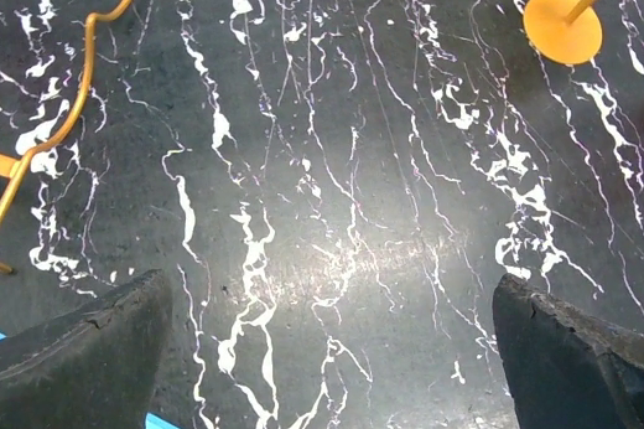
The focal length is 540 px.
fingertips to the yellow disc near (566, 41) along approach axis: 337 mm
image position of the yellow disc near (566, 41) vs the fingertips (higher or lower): Higher
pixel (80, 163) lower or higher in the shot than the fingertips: Higher
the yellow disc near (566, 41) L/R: Right
